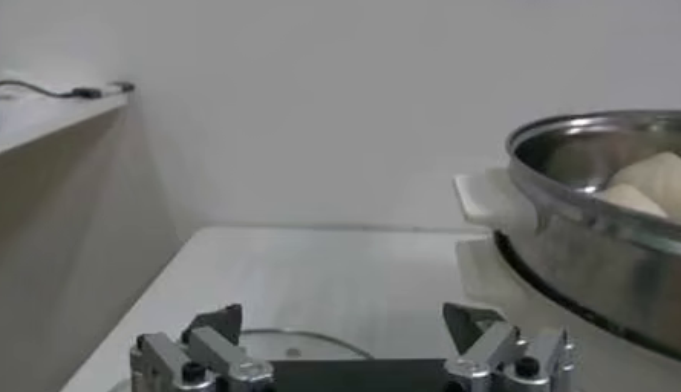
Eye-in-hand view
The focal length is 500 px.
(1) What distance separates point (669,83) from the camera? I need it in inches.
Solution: 25.2
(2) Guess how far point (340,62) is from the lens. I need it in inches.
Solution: 26.5
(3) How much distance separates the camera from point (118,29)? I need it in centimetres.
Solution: 68.5
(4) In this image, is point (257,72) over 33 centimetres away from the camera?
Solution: yes
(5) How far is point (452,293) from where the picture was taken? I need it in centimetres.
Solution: 58.7
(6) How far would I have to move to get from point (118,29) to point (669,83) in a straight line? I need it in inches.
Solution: 28.7
